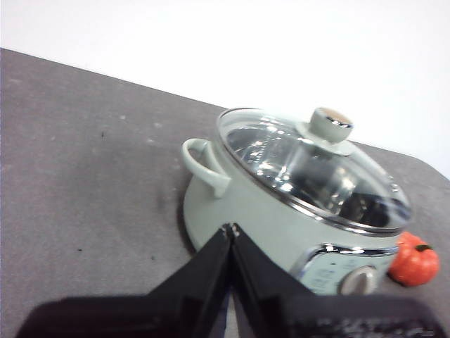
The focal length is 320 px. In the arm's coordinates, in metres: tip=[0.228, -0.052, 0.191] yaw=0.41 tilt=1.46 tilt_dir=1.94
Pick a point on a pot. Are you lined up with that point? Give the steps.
Pot: pixel (259, 218)
Spot straight below the gripper: below the image
Error right in the image ≈ 0.055 m
Error up in the image ≈ 0.130 m
Image right, in the arm's axes = (cos(yaw), sin(yaw)) = (cos(0.41), sin(0.41)) = (0.917, 0.399)
Image up, in the arm's axes = (-sin(yaw), cos(yaw)) = (-0.399, 0.917)
Move = error right · image right + error up · image up = 0.055 · (0.917, 0.399) + 0.130 · (-0.399, 0.917) = (-0.001, 0.141) m
Goal = tip + move = (0.228, -0.052) + (-0.001, 0.141) = (0.227, 0.089) m
Distance to move = √((-0.001)² + 0.141²) = 0.141 m
Lined up (within 0.02 m)? 0.141 ≥ 0.02, so no
